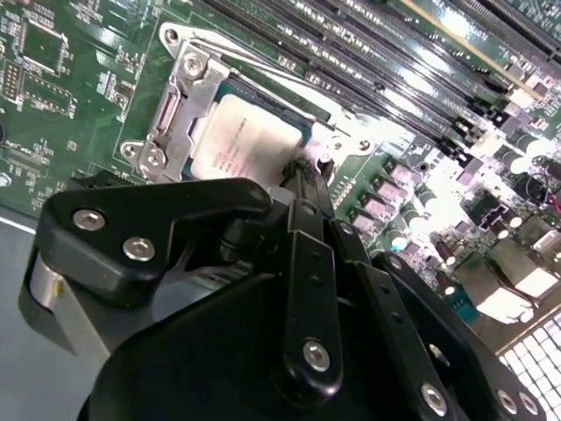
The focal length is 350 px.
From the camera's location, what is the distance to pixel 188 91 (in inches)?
5.76

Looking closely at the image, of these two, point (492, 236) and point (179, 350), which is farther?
point (492, 236)

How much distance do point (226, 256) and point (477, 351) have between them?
0.07 metres

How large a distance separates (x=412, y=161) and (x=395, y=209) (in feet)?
0.09

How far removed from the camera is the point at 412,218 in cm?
17.4

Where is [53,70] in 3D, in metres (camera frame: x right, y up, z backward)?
(-0.097, 0.059, -0.147)

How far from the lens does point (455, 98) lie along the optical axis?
0.15m

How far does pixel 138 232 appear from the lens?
0.07 metres

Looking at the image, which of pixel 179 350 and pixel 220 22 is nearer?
pixel 179 350

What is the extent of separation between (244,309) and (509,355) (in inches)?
6.75

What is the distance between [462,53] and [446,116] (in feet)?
0.08

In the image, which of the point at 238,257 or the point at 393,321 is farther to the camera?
the point at 238,257

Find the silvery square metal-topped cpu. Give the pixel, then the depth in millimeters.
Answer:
(241, 145), 154 millimeters

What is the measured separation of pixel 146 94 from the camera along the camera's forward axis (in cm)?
15.2

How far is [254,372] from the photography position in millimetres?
63

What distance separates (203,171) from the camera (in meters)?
0.16

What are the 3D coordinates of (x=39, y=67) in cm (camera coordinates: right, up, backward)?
(-10.3, 6.0, -14.7)

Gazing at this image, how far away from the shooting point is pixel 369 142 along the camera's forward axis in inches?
6.34
